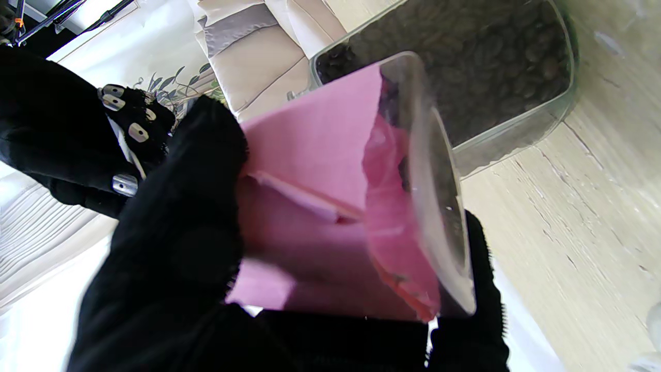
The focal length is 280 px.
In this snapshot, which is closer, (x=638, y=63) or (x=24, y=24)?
(x=638, y=63)

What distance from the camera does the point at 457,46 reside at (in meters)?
0.135

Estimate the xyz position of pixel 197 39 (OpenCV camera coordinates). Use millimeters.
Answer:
(-341, -422, 780)

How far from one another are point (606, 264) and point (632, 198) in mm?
76

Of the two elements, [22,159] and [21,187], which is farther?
[21,187]

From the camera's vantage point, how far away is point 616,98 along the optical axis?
133mm

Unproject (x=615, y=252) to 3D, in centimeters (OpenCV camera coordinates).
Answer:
(20.0, 4.2, 18.8)

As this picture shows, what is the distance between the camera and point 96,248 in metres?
0.633

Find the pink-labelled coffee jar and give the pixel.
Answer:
(340, 206)

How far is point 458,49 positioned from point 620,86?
0.076 metres

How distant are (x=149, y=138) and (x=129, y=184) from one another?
37 mm

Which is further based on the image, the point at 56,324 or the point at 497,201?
the point at 56,324

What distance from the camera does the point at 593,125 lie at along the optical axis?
0.154m

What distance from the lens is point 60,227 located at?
2.256 ft

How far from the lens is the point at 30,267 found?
0.680 metres

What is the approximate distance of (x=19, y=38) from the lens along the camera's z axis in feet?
3.904

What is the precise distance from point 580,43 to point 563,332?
36.2 cm

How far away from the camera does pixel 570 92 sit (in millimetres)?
139
